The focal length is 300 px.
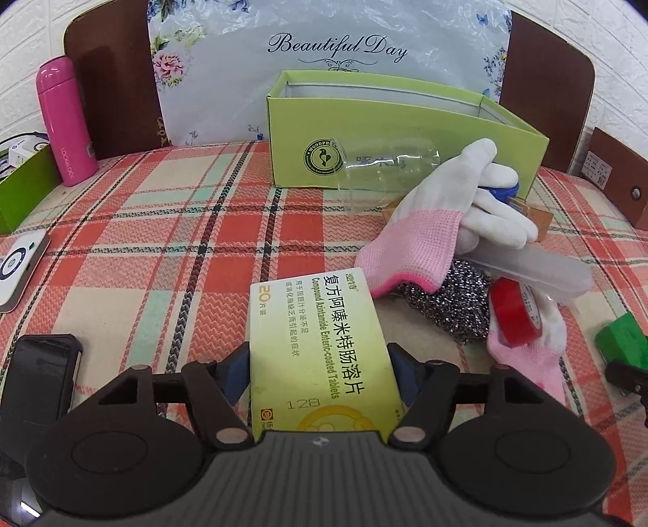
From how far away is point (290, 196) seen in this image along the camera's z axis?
0.264 m

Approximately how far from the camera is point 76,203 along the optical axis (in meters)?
0.264

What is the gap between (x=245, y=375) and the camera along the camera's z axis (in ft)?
0.390

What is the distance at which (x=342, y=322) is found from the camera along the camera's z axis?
0.448ft

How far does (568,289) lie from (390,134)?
18.3 cm

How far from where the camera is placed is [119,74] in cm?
27.9

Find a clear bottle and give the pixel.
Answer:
[385,170]

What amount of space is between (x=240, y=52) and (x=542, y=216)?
38.1 centimetres

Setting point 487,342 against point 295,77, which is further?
point 295,77

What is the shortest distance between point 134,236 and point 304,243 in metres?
0.149

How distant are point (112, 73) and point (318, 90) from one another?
0.978ft

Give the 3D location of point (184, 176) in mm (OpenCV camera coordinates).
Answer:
(-146, -106, 291)

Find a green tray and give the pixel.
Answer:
[24,191]

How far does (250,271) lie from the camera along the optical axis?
204mm

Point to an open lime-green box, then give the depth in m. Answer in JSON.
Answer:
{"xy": [389, 134], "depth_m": 0.230}

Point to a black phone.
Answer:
[39,389]

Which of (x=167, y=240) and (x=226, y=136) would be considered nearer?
(x=167, y=240)

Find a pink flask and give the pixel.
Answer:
[67,122]

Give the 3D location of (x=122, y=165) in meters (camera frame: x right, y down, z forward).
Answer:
(-0.270, -0.150, 0.328)

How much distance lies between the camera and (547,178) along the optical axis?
0.345 metres

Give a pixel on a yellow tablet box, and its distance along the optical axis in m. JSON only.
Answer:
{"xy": [320, 349], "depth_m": 0.127}

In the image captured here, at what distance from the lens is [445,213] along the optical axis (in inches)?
6.48

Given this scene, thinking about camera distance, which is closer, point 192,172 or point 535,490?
point 535,490
